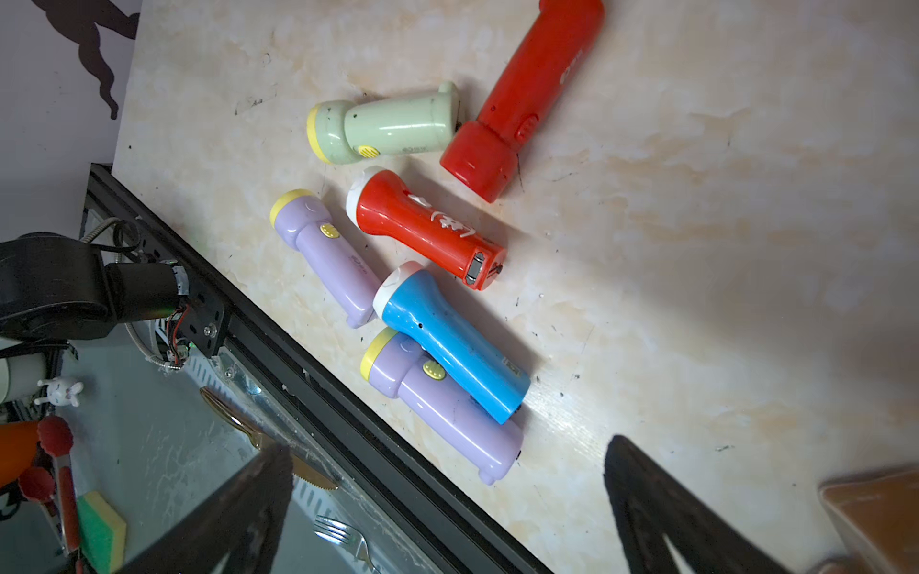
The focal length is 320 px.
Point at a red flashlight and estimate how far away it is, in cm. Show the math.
Location: (384, 208)
Endpoints: (353, 184), (492, 279)
Size in pixels = √((492 - 353)² + (279 - 184)²) = 168 px
Actual size ≈ 11.6 cm
Distance = focal length · actual size / size in pixels = 320 · 11.6 / 168 = 22.1 cm
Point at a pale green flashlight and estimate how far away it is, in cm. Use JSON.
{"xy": [409, 124], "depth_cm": 22.6}
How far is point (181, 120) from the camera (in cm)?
40.7
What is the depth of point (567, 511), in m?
0.22
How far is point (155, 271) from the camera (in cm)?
36.5
